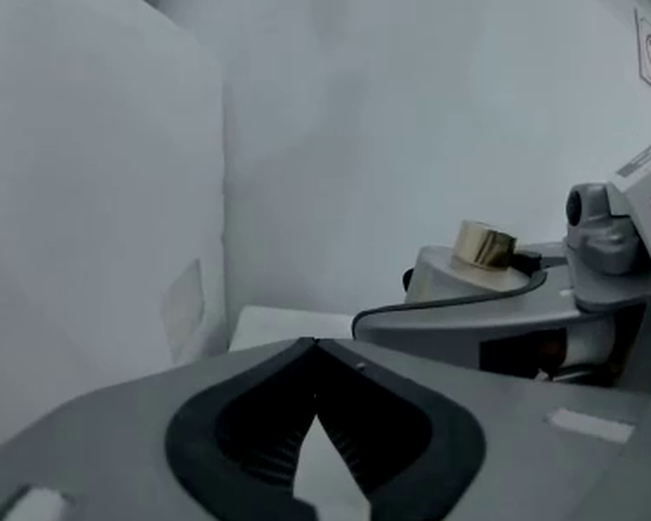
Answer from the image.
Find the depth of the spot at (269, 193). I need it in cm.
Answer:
22.5 cm
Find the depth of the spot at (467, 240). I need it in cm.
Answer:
12.6 cm
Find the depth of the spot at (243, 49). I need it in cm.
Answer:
16.9 cm
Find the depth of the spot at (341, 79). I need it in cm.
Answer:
18.6 cm
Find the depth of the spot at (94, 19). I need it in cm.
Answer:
4.8 cm
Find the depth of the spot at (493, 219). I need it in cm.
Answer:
24.9 cm
